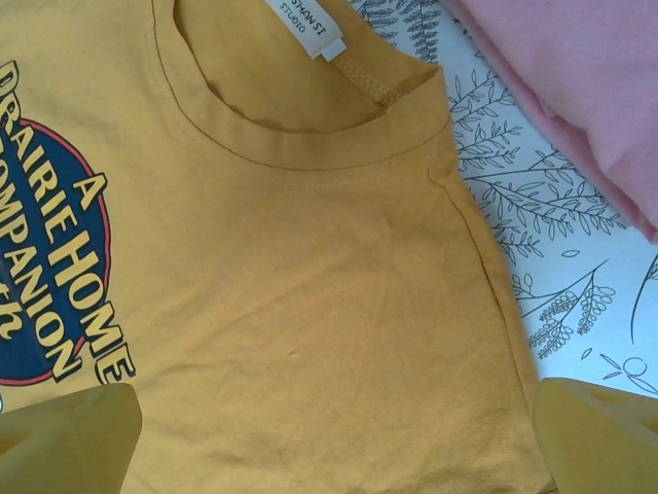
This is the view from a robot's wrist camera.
Prompt: Compute the lateral displacement of the golden-yellow t-shirt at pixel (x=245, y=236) from the center of the fingertips. Answer in a sentence.
Response: It's 4.1 cm to the left.

Prompt: How much space is there between your fingertips and the logo? Answer in a sentence.
Response: That's about 21.6 cm.

